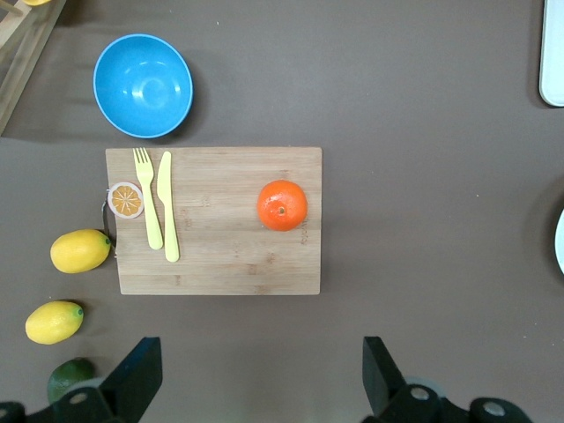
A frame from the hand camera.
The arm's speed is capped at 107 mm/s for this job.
Of the two, the surface at [253, 381] and the surface at [203, 87], which one is farther back? -> the surface at [253, 381]
the depth at the board located at [229, 256]? -> 21.6 inches
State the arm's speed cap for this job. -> 107 mm/s
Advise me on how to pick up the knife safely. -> Grip it by the handle and keep the blade pointed away from people.
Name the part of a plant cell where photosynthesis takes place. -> The chloroplast
How far does the board located at [229, 256] sit from the surface at [260, 182]? -> 5.0 inches
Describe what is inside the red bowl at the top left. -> The bowl at the top left is blue, not red, and it is empty.
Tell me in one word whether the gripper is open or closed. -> Open
